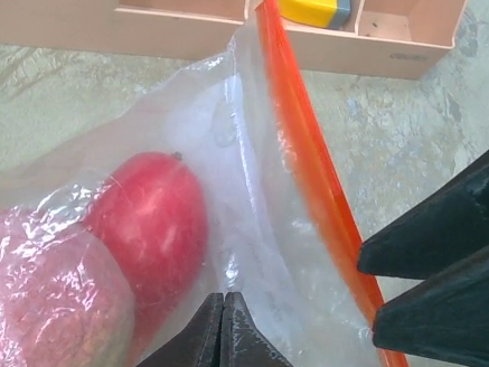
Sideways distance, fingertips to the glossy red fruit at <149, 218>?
Left: 1.3 inches
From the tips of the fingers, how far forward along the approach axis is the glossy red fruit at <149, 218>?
1.8 inches
